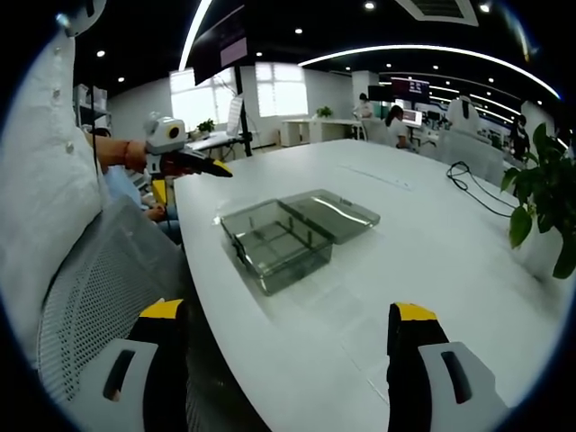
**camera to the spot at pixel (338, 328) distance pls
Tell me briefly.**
183 mm, roughly.

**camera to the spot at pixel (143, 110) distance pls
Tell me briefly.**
3121 mm, roughly.

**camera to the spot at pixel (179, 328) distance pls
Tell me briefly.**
67 mm, roughly.

